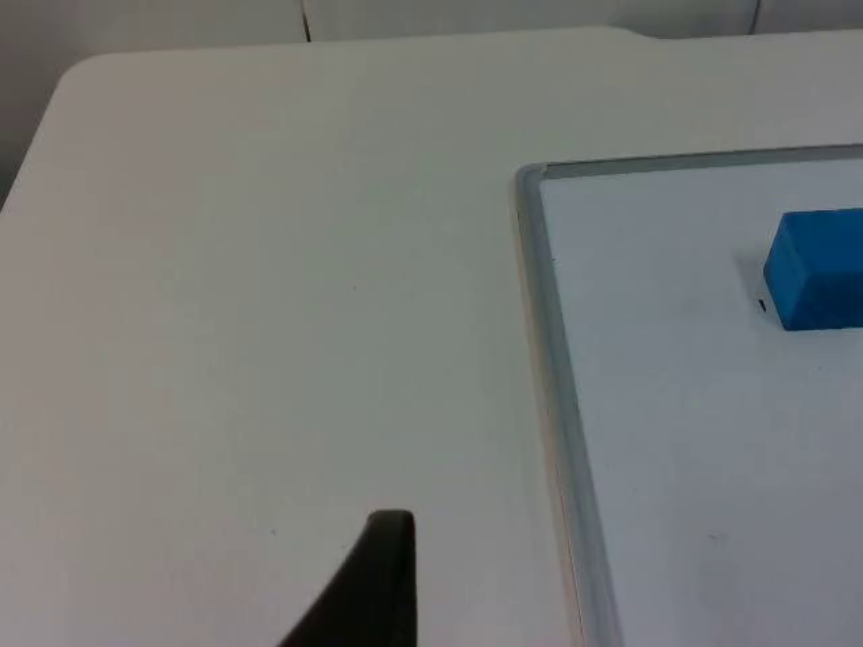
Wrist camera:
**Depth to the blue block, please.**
17.9 inches.

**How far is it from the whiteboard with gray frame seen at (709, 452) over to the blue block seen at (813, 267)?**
4.6 inches.

